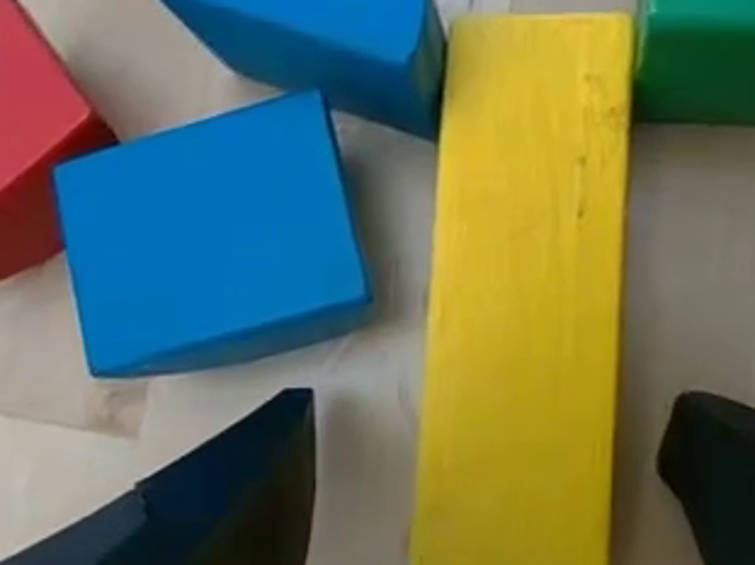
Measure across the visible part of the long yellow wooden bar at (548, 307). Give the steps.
Physical span ≈ 2.3 cm
Edges: (428, 303), (623, 311)
Apparent span = √((623 - 428)² + (311 - 303)²) = 195 px
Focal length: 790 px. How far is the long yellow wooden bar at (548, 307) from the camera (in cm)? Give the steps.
Depth = focal length × physical span / apparent span = 790 × 2.3 / 195 = 9.3 cm
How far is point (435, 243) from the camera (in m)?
0.10
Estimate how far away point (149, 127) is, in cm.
12.4
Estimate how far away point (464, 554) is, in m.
0.09
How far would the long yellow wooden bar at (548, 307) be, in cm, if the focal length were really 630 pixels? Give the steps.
Depth = focal length × physical span / apparent span = 630 × 2.3 / 195 = 7.4 cm
